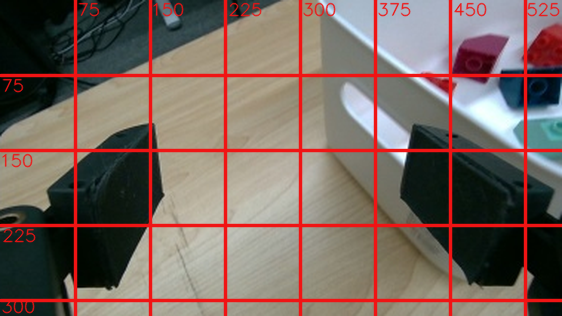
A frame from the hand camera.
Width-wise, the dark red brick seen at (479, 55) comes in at 32 millimeters.
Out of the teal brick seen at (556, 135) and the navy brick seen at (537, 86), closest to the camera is the teal brick.
